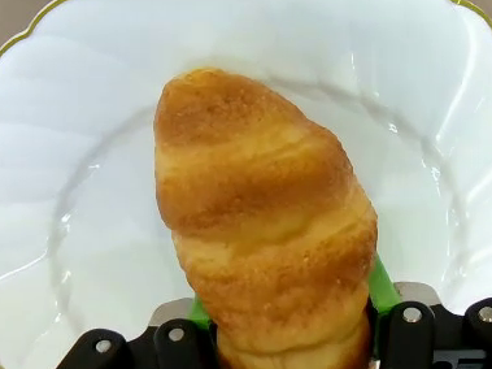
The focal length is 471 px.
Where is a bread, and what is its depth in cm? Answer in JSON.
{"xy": [261, 218], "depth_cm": 10.4}
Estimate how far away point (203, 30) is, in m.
0.119
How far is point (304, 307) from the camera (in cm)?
10.2
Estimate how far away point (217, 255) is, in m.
0.104
